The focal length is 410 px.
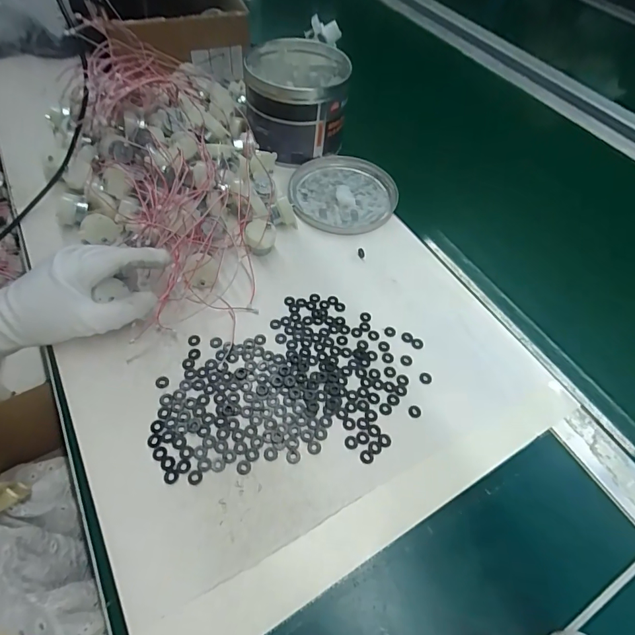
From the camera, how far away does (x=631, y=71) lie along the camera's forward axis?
39.11 inches

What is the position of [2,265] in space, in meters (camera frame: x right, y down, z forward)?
(-0.413, -0.068, 0.523)

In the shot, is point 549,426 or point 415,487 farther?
point 549,426

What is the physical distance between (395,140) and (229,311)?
1.095m

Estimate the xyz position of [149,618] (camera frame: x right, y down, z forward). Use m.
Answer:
(-0.105, 0.187, 0.259)

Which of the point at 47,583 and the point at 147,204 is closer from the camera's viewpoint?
the point at 47,583

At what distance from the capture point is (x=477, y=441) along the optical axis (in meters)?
0.343

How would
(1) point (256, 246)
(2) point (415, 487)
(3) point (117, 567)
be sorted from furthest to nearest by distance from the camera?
(1) point (256, 246) > (2) point (415, 487) > (3) point (117, 567)

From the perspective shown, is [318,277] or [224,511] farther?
[318,277]

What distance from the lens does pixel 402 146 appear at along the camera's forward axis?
1.249m

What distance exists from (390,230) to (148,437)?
0.325m

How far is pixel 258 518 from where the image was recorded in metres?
0.295

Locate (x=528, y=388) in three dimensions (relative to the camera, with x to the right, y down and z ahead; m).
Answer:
(0.188, 0.063, 0.375)

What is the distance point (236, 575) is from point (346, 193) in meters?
0.401

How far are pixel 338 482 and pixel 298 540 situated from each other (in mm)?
49

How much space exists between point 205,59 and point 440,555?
24.98 inches

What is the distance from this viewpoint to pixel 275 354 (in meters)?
0.370

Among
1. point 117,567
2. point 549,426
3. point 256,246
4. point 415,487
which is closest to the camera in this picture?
point 117,567

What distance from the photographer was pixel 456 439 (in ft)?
1.121

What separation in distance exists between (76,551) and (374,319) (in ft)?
1.073

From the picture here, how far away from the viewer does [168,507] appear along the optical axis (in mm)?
293

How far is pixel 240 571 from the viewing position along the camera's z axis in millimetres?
276

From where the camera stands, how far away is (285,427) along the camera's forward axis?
33.3 cm
